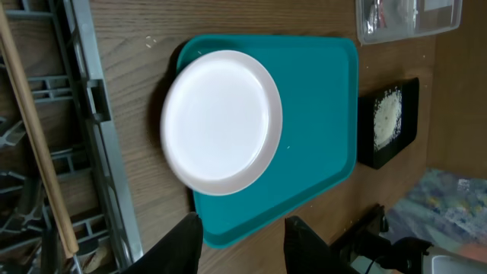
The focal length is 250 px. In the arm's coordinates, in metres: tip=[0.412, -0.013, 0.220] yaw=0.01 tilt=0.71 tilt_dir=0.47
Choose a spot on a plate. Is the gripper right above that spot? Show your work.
Plate: at (222, 115)
Where the gripper would land: (117, 140)
Error right in the image: about 0.127 m
Error up in the image: about 0.025 m
Image right, in the arm's axes = (cos(yaw), sin(yaw)) = (cos(0.01), sin(0.01)) = (1.000, 0.010)
Image up, in the arm's axes = (-sin(yaw), cos(yaw)) = (-0.010, 1.000)
Move = error right * image right + error up * image up = 0.127 * (1.000, 0.010) + 0.025 * (-0.010, 1.000) = (0.127, 0.026) m
New position = tip + move = (0.412, -0.013) + (0.127, 0.026) = (0.539, 0.013) m
Distance to move = sqrt(0.127^2 + 0.026^2) = 0.130 m
Lined up (within 0.02 m)? 0.130 >= 0.02, so no
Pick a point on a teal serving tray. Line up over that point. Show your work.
Teal serving tray: at (310, 64)
Where the gripper would land: (117, 140)
Error right in the image: about 0.328 m
Error up in the image: about 0.111 m
Image right, in the arm's axes = (cos(yaw), sin(yaw)) = (cos(0.01), sin(0.01)) = (1.000, 0.010)
Image up, in the arm's axes = (-sin(yaw), cos(yaw)) = (-0.010, 1.000)
Move = error right * image right + error up * image up = 0.328 * (1.000, 0.010) + 0.111 * (-0.010, 1.000) = (0.327, 0.114) m
New position = tip + move = (0.412, -0.013) + (0.327, 0.114) = (0.739, 0.101) m
Distance to move = sqrt(0.327^2 + 0.114^2) = 0.346 m
Lined up already (within 0.02 m)? 0.346 >= 0.02, so no
